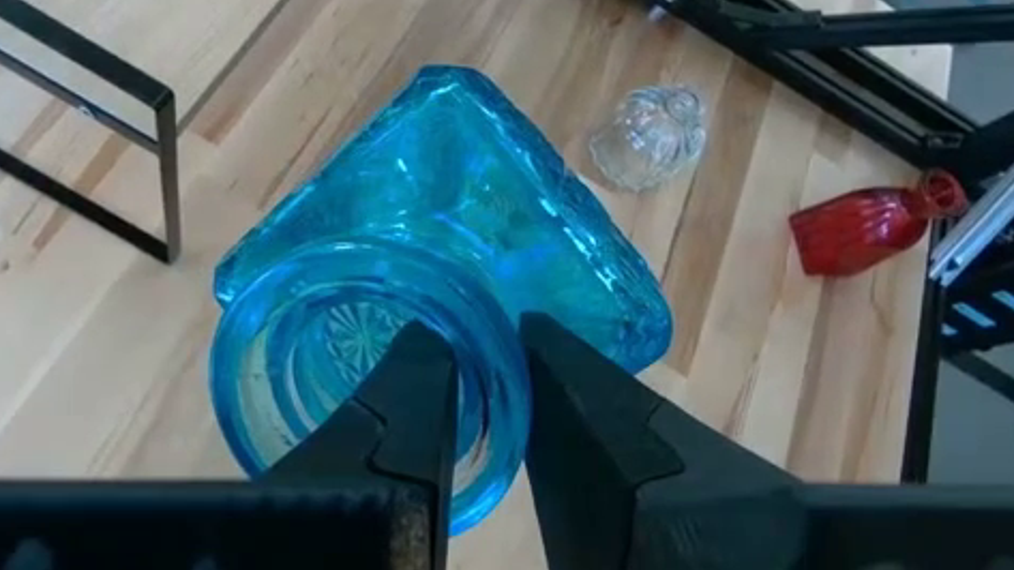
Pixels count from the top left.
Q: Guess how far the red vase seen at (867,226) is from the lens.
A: It's roughly 51 centimetres from the lens.
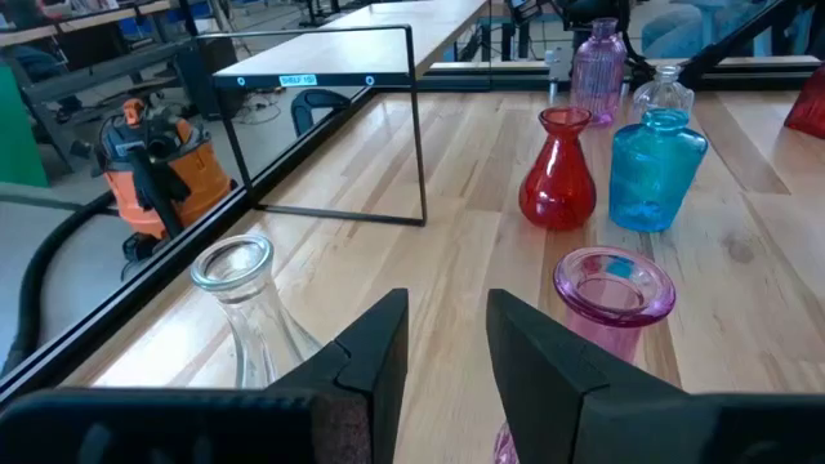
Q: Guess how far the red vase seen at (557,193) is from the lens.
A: It's roughly 37 centimetres from the lens.
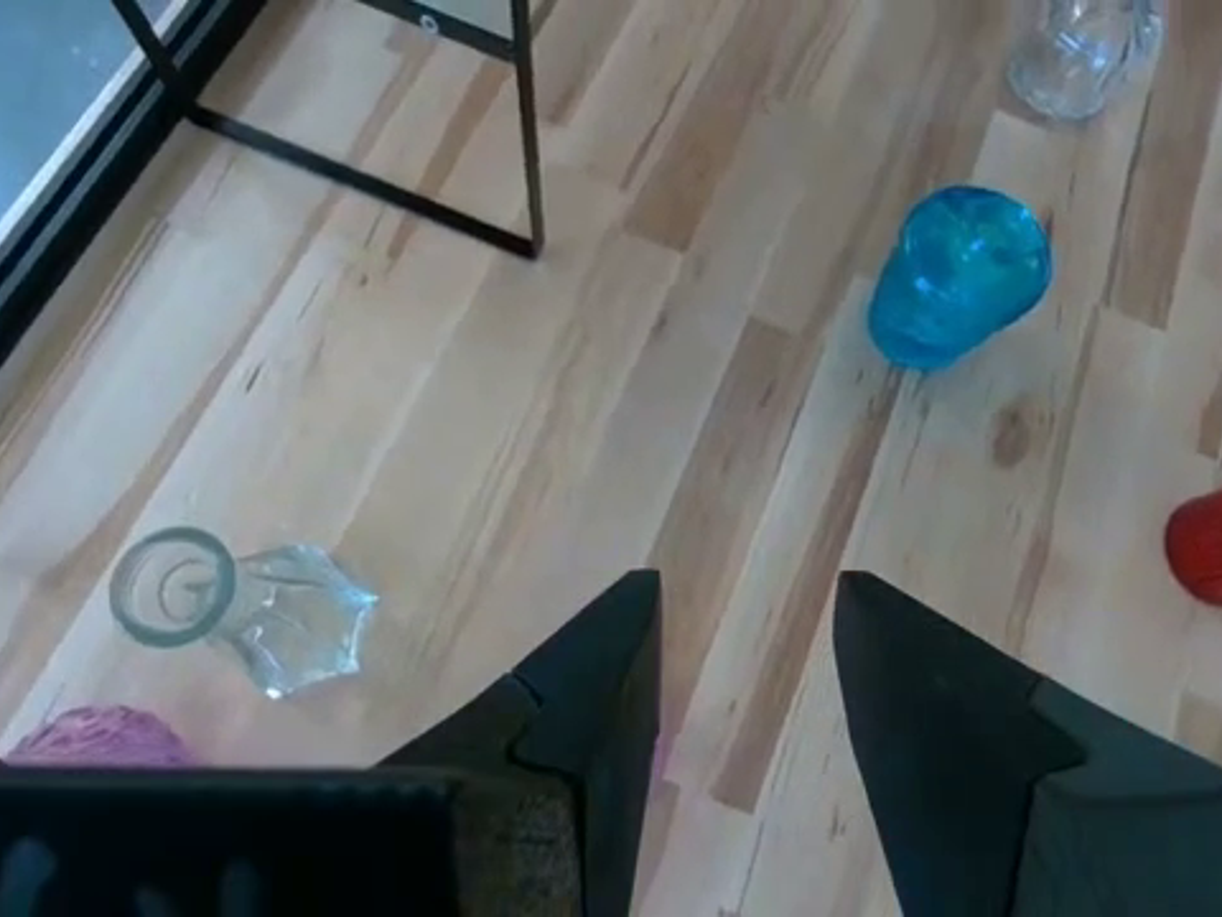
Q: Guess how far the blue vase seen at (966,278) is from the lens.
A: It's roughly 37 centimetres from the lens.
